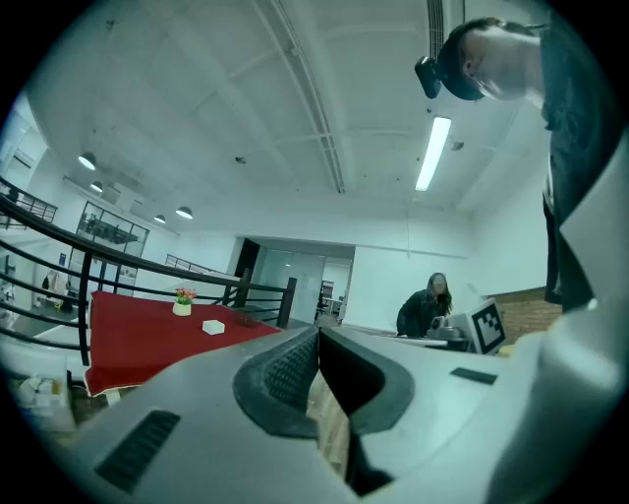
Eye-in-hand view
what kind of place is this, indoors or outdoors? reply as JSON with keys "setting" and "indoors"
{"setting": "large room with white walls and a dark railing", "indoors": true}
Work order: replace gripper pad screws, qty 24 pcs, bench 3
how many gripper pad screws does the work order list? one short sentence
The work order lists 24 pcs of gripper pad screws.
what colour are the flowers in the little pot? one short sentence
The flowers are red or pinkish-red.
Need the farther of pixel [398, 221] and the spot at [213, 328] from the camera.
Pixel [398, 221].
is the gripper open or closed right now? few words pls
Closed, or nearly so
